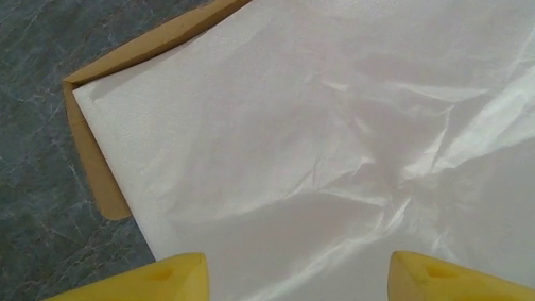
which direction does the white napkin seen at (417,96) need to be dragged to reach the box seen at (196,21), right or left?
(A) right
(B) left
B

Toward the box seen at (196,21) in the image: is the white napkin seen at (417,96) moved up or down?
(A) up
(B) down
A

